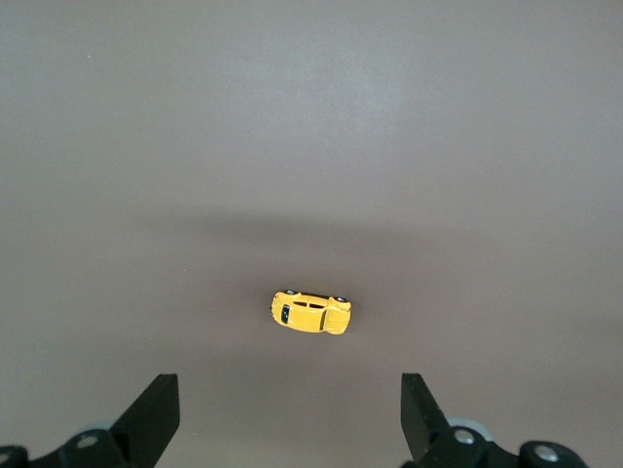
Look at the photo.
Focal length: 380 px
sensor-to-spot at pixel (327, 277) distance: 51 centimetres
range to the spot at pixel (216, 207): 49 centimetres
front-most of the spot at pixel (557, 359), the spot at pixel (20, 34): the spot at pixel (20, 34)
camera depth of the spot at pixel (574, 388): 55 centimetres
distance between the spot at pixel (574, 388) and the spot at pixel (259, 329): 47 centimetres
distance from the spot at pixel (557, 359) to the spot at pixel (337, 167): 42 centimetres
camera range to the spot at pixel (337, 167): 48 centimetres
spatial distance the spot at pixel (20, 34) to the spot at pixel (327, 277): 48 centimetres
